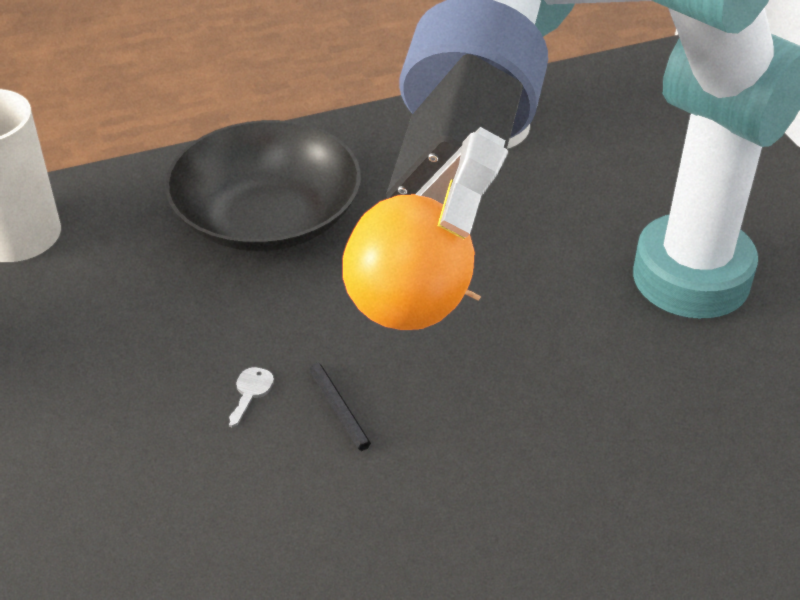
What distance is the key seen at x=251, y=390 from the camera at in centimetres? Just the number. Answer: 80.9
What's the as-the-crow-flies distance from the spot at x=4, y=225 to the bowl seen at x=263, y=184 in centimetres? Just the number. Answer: 20.5
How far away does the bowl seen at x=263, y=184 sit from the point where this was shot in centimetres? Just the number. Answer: 96.7
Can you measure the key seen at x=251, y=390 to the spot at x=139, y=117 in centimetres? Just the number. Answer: 185.7
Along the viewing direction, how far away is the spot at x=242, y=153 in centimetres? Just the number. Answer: 97.3
